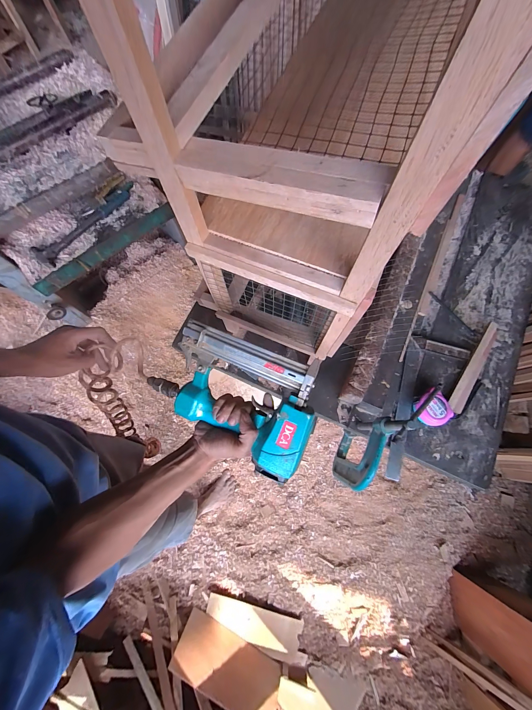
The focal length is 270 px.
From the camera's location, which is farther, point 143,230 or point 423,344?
point 143,230

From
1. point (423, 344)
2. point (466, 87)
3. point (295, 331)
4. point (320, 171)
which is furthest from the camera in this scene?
point (423, 344)

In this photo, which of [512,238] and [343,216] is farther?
[512,238]

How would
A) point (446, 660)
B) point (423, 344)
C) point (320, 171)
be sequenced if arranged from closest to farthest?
point (320, 171), point (423, 344), point (446, 660)

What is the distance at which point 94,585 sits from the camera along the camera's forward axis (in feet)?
1.368

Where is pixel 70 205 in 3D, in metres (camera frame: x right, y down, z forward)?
(-0.649, -0.495, 0.907)

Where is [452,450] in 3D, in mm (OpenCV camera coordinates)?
(382, 195, 560)

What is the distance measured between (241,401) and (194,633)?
3.885 ft

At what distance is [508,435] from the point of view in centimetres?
128.3

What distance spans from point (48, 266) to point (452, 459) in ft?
3.841

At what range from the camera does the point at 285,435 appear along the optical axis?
0.360 metres

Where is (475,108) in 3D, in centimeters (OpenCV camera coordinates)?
(9.5, -11.1, 12.4)

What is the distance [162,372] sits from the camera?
126.1cm

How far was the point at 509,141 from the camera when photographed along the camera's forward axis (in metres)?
1.199

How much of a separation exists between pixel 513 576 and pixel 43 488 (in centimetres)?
193.6

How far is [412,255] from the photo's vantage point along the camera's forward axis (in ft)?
2.013

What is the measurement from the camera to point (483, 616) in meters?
1.086

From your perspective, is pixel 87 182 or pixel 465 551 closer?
pixel 87 182

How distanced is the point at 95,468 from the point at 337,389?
47.6 cm

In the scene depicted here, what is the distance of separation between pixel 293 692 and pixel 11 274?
5.934 feet

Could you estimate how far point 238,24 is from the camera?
24.9 cm

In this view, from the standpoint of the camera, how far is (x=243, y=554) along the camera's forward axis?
113.5 cm

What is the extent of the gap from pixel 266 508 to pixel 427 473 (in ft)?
2.411
